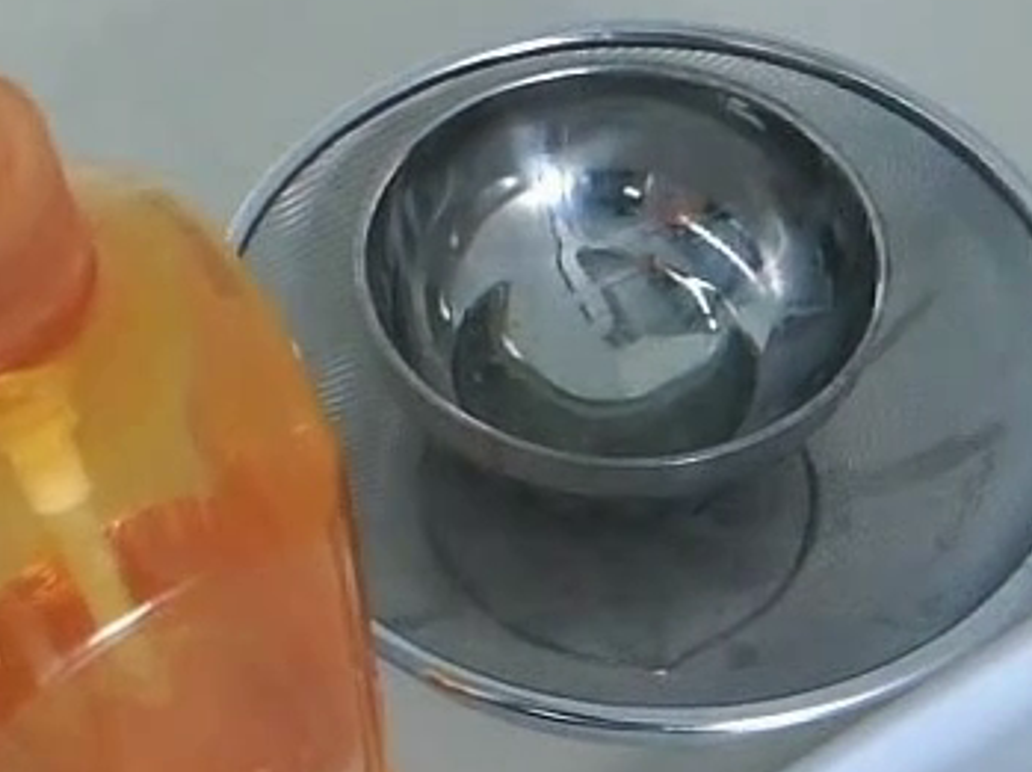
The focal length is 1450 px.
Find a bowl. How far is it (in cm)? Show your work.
Location: (625, 261)
Edge pixels: (362, 282), (882, 282)
Size in pixels = 882 - 362 = 520 px
Physical size ≈ 13.5 cm
Distance = focal length × physical size / size in pixels = 1450 × 13.5 / 520 = 37.6 cm
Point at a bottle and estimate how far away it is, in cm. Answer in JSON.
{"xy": [19, 421], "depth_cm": 19.4}
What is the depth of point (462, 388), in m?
0.400
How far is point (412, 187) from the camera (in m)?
0.405
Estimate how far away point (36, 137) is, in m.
0.178
